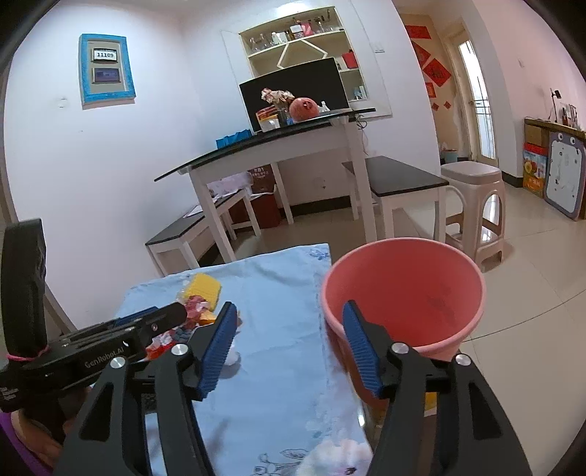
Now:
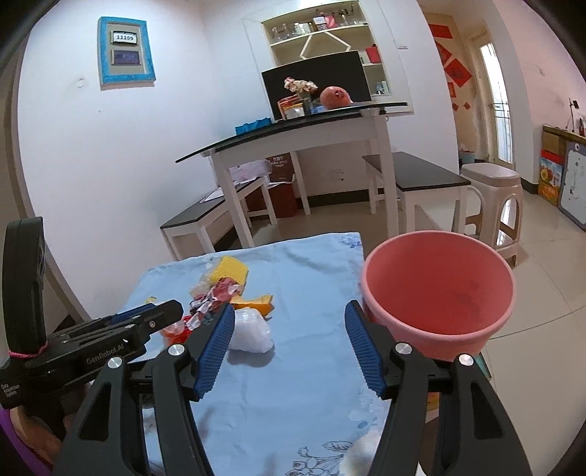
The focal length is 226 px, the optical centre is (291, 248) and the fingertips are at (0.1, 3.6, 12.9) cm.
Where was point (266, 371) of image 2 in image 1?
[233, 383]
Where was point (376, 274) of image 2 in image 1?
[341, 285]
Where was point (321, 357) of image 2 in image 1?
[282, 369]
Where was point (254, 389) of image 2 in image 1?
[222, 400]
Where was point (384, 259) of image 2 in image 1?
[350, 269]
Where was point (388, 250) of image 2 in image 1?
[353, 260]
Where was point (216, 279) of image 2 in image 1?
[188, 297]
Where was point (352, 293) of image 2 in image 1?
[315, 305]
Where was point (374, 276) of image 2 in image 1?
[339, 288]
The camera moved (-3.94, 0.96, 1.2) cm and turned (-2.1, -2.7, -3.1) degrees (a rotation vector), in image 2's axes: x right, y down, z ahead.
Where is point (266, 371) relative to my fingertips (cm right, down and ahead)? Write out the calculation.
Same point in image 1: (233, 383)
Lens distortion: too large to triangulate
Estimated depth ~ 22.9 cm
Right of the camera ~ -2.9 cm
Down from the camera ~ 14.1 cm
Offset = (right, down, depth) - fingertips = (-2.9, 14.1, 22.9) - (0.1, 3.6, 12.9) = (-3.0, 10.5, 10.0) cm
Between the fingers? no
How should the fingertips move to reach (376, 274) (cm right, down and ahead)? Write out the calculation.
Same point in image 1: (341, 285)
Lens distortion: too large to triangulate
Estimated depth ~ 31.0 cm
Right of the camera ~ 12.3 cm
Down from the camera ~ 3.8 cm
Offset = (right, down, depth) - fingertips = (12.3, 3.8, 31.0) - (0.1, 3.6, 12.9) = (12.2, 0.2, 18.1) cm
Between the fingers? no
